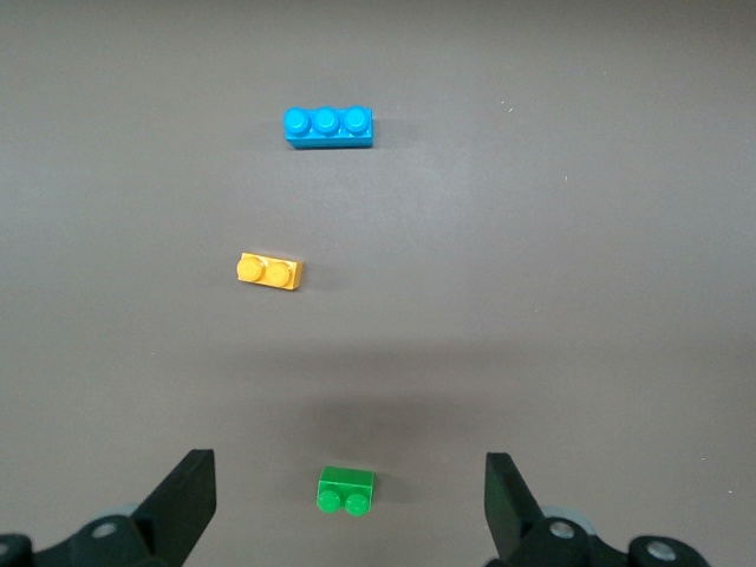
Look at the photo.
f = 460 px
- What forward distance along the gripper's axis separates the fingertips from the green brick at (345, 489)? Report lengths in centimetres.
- About 34.5 cm
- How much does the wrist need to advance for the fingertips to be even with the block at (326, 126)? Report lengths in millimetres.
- About 335 mm
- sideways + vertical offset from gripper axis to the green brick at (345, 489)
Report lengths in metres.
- 0.032 m to the left and 0.200 m down
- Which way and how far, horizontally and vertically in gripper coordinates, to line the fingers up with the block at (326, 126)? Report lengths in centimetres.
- 4.8 cm to the left and 20.4 cm up
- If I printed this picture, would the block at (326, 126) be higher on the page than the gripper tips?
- Yes
